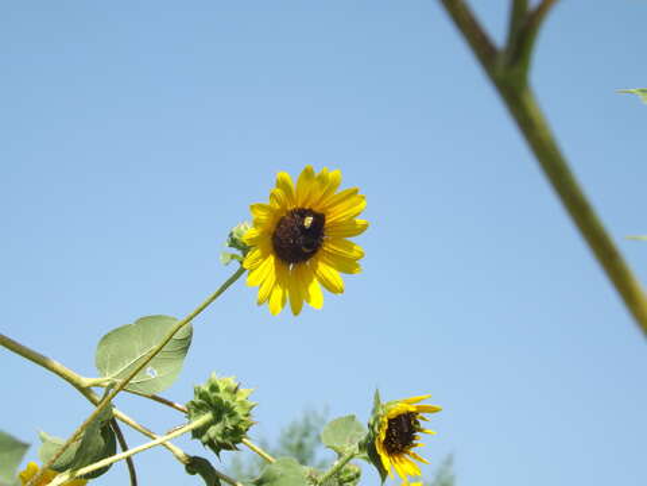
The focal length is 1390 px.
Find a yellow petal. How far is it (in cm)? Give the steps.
Location: (279, 289)
Opposite edges: (275, 315), (282, 263)
Span in pixels = √((282 - 275)² + (315 - 263)²) = 52 px
Physical span ≈ 2.8 cm
Distance from the camera = focal length · physical span / span in pixels = 1390 · 2.8 / 52 = 74.8 cm
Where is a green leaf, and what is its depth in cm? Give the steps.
Location: (138, 348)
Opposite edges: (96, 362), (190, 343)
Span in pixels = √((190 - 96)² + (362 - 343)²) = 96 px
Physical span ≈ 5.0 cm
Distance from the camera = focal length · physical span / span in pixels = 1390 · 5.0 / 96 = 72.4 cm
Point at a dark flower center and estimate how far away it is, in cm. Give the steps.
Location: (298, 235)
Opposite edges: (279, 258), (317, 212)
Span in pixels = √((317 - 279)² + (258 - 212)²) = 60 px
Physical span ≈ 3.3 cm
Distance from the camera = focal length · physical span / span in pixels = 1390 · 3.3 / 60 = 76.5 cm
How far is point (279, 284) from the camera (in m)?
0.766
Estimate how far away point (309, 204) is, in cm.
78.6
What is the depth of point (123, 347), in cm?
72.7
